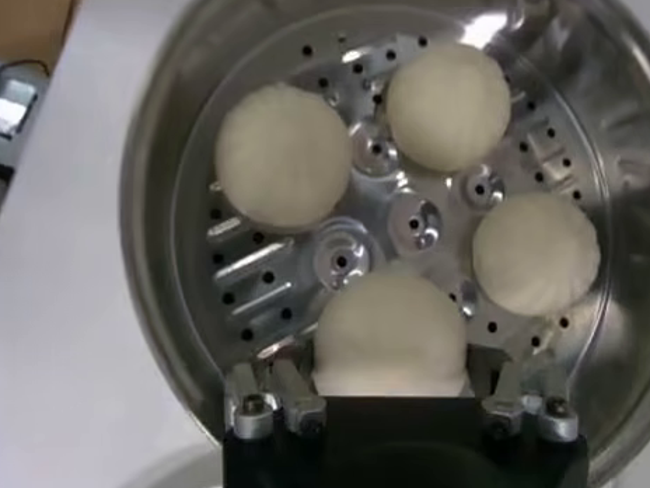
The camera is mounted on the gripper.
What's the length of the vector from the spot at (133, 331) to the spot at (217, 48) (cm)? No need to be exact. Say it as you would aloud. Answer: Twenty-six centimetres.
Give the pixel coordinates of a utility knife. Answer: Not in the image.
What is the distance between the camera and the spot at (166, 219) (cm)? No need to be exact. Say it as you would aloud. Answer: Twenty-three centimetres.
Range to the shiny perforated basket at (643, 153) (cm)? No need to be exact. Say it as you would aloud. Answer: Twenty-four centimetres.
